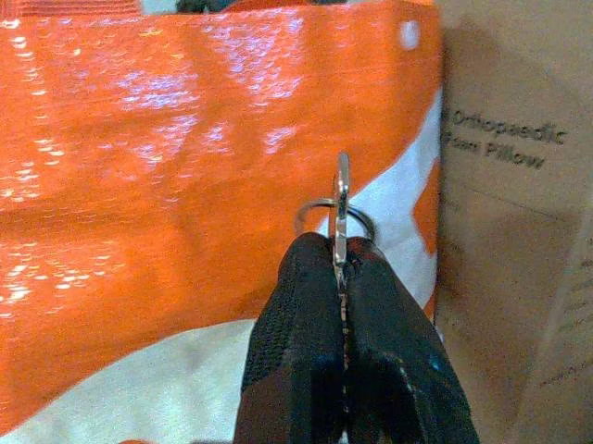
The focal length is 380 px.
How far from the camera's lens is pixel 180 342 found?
148 mm

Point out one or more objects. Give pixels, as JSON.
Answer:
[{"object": "split ring", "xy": [362, 218]}]

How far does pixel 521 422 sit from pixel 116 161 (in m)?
0.307

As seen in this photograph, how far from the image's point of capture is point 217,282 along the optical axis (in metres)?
0.148

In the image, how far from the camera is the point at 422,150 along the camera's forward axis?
0.197 meters

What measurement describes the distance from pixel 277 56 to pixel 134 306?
0.350 ft

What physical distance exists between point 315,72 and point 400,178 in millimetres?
71

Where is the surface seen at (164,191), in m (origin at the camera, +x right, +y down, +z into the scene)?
(-0.047, -0.011, 0.133)

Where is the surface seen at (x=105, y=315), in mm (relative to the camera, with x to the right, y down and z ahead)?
(-69, 34, 133)

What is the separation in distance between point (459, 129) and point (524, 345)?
0.452ft

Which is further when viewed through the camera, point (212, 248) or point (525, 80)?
point (525, 80)

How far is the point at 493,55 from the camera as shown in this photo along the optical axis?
0.197 meters

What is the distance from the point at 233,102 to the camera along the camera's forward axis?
13.9 cm

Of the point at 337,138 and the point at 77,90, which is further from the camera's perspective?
the point at 337,138

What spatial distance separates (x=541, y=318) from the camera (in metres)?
0.214

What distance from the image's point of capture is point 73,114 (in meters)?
0.118

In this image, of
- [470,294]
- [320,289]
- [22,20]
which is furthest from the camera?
[470,294]

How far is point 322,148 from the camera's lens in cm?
15.7
